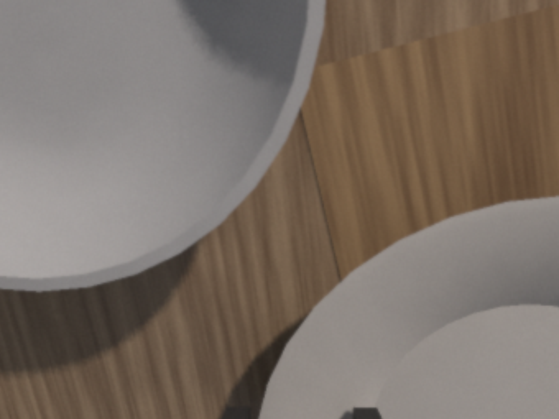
The distance between the camera and the bowl near (83, 78) comes out to four inches.
By my estimate, the plate near (512, 375) is five inches from the camera.
Measured from the camera, the spot at (538, 244) is four inches away.
Seen from the camera, the spot at (319, 179) lies at a depth of five inches.
Seen from the camera, the spot at (50, 135) lies at a depth of four inches.
